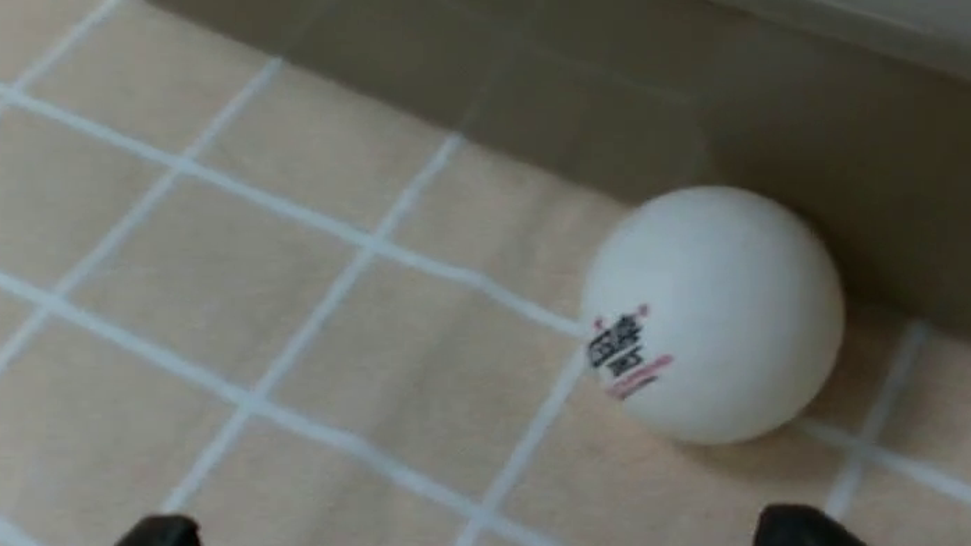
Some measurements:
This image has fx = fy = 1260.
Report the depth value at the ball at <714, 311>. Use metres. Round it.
I'd say 0.18 metres.

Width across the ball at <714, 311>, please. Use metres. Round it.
I'd estimate 0.04 metres.

